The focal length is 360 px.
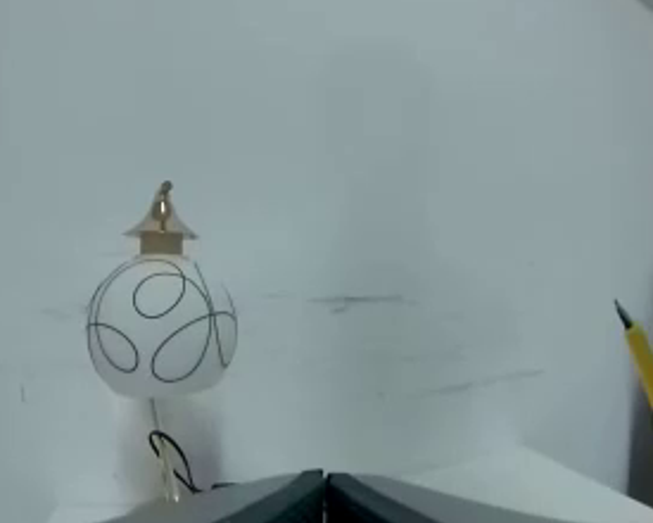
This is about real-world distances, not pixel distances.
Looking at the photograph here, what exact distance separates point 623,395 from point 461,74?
0.84 meters

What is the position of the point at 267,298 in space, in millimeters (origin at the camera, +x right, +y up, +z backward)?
(-82, -50, -486)

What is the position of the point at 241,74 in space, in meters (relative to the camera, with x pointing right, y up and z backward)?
(-0.125, 0.277, -0.499)

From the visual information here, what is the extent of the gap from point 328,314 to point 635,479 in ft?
3.52

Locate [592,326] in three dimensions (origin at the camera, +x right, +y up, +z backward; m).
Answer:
(0.585, -0.133, -0.675)

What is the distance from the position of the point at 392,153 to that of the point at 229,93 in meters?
0.26

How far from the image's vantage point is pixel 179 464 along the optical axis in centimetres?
42.7

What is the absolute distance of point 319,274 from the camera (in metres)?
0.51

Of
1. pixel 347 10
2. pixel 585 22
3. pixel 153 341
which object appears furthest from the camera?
pixel 585 22

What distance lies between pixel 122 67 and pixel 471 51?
608 millimetres

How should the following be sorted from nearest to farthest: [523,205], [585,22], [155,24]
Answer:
[155,24]
[523,205]
[585,22]

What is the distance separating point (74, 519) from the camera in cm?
35.4

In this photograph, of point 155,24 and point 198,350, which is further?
point 155,24

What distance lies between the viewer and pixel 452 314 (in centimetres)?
56.7

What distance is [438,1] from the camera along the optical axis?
2.019ft

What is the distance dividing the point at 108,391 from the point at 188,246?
0.740 feet

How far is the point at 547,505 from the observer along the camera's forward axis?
0.40 m

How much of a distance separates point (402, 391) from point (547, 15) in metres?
0.93

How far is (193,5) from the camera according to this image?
0.49 metres

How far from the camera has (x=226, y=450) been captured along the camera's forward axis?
0.45 m

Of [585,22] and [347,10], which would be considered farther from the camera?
[585,22]

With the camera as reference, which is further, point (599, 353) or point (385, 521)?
point (599, 353)

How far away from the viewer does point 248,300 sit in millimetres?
479
